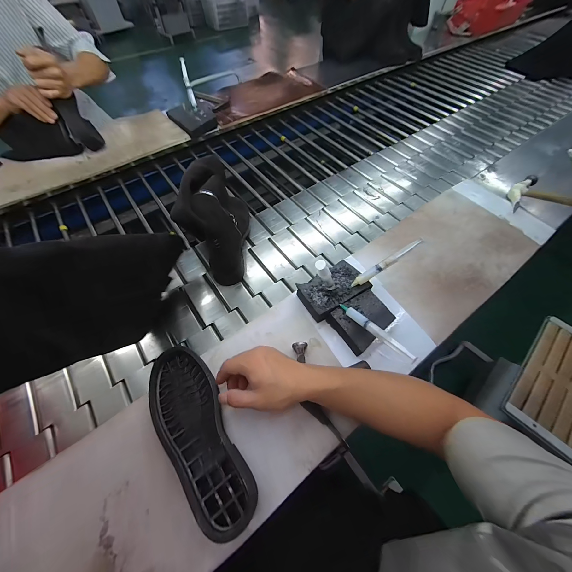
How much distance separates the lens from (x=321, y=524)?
17.11 inches

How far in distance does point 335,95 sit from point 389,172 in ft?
2.066

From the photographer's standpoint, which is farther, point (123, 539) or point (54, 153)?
point (54, 153)

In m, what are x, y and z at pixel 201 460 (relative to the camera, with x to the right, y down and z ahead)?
(-0.121, 0.250, 0.353)

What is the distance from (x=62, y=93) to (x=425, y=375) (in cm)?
152.1

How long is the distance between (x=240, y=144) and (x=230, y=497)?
3.274 feet

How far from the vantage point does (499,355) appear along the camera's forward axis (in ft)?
3.339

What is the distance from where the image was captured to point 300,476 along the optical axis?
0.361m

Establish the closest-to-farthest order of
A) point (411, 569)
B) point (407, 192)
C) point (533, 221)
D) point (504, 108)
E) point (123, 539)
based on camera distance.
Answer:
point (411, 569), point (123, 539), point (533, 221), point (407, 192), point (504, 108)

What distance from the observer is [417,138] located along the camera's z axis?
946mm

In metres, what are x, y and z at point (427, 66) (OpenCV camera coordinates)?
(0.823, -1.281, 1.433)

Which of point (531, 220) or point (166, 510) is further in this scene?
point (531, 220)

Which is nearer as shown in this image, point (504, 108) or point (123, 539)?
point (123, 539)

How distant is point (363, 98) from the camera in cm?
112.1

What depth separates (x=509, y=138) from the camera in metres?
0.918

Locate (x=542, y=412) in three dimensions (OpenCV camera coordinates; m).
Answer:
(0.660, 0.326, 0.633)

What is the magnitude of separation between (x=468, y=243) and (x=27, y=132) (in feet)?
4.266

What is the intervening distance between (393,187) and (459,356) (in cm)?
87.6

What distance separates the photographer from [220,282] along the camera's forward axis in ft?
1.889

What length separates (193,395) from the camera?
0.409m

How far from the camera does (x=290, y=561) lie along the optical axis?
0.405m

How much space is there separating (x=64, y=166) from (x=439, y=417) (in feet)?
3.606

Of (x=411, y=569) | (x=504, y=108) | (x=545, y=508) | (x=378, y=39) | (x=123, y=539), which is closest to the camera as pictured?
(x=545, y=508)
